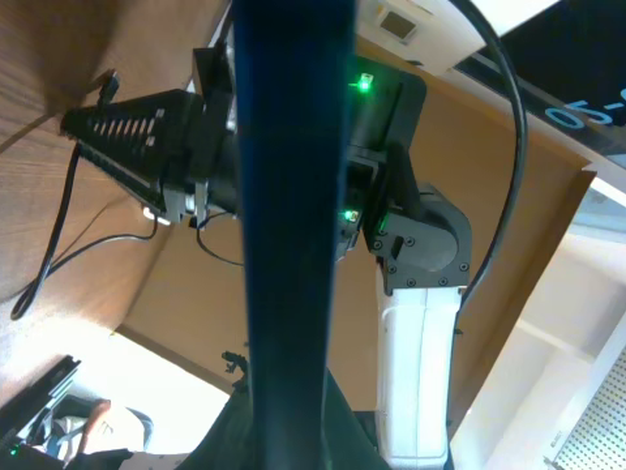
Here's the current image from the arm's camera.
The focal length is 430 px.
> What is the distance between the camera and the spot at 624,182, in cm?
105.1
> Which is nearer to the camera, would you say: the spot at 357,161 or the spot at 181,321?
spot at 357,161
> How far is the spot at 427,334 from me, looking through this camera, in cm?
33.6
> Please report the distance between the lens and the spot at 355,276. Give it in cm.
94.7
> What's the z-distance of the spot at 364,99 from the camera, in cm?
27.7
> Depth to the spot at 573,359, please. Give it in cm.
259.2
